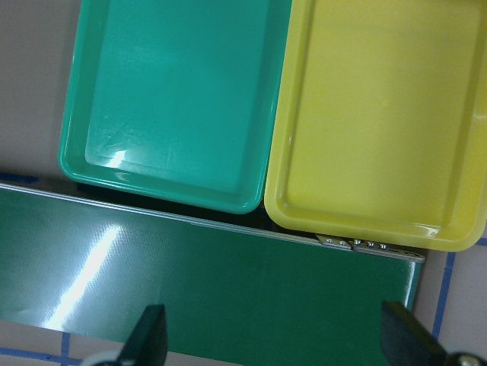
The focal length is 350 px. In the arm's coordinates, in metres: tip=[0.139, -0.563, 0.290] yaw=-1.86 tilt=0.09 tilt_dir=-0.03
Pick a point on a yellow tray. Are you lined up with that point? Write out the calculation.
Yellow tray: pixel (379, 152)
Spot straight below the gripper: (261, 231)
Offset right in the picture ≈ 0.149 m
Offset up in the picture ≈ 0.086 m
Picture right, in the arm's axes = (cos(yaw), sin(yaw)) = (cos(-1.86), sin(-1.86)) = (-0.285, -0.958)
Picture up, in the arm's axes = (-sin(yaw), cos(yaw)) = (0.958, -0.285)
Move = offset right × picture right + offset up × picture up = 0.149 × (-0.285, -0.958) + 0.086 × (0.958, -0.285) = (0.040, -0.167) m
New position = tip + move = (0.139, -0.563) + (0.040, -0.167) = (0.179, -0.730) m
Distance to move = √(0.040² + (-0.167)²) = 0.172 m
Lined up (within 0.02 m)? 0.172 ≥ 0.02, so no
